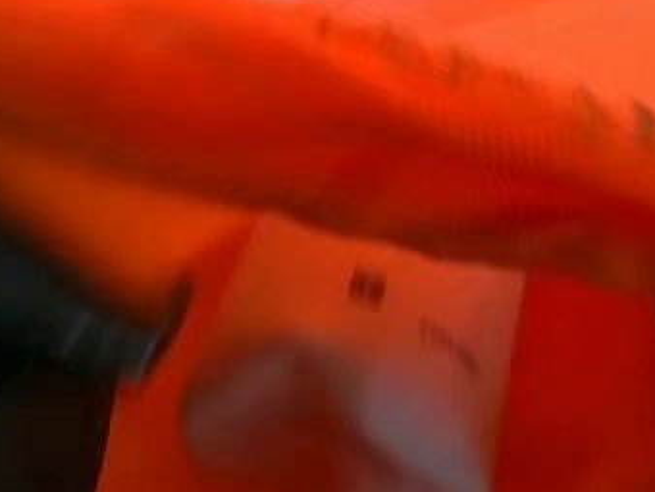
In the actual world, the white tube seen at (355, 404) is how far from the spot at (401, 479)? 1.1 centimeters
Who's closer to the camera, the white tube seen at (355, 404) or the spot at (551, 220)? The spot at (551, 220)
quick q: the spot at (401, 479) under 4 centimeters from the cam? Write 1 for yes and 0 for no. 0
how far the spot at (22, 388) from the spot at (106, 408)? 1.7 centimeters
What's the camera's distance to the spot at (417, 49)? 5.4 centimeters
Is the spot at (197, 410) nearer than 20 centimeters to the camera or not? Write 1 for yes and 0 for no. 1
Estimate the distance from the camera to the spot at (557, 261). 6.0 centimeters
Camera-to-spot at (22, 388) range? 6.5 centimeters
